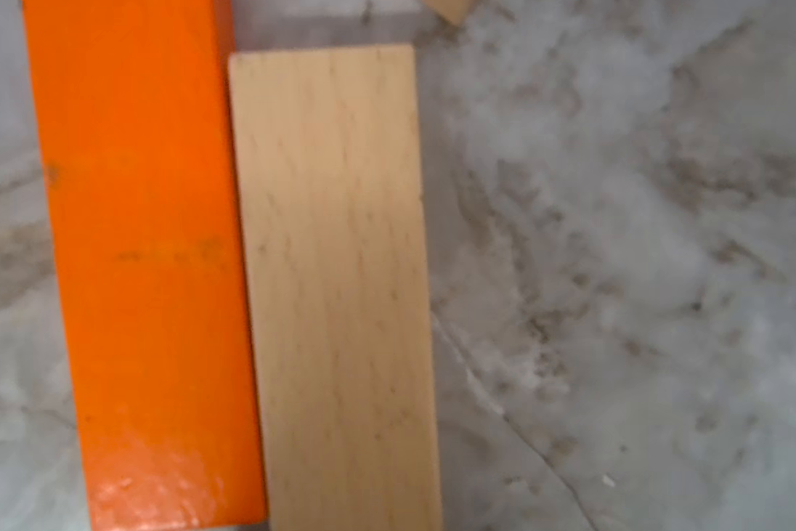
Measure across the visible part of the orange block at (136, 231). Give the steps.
True size: about 2.9 cm
Edges: (54, 240), (239, 222)
Size in the image = sqrt((239 - 54)^2 + (240 - 222)^2) = 186 px
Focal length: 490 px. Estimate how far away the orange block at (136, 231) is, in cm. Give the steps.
Distance from the camera = focal length * true size / size in the image = 490 * 2.9 / 186 = 7.6 cm
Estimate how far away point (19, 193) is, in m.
0.090
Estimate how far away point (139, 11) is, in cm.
7.5
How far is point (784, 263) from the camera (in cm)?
9.7
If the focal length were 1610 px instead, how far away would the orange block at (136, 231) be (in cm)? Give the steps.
Distance from the camera = focal length * true size / size in the image = 1610 * 2.9 / 186 = 25.1 cm
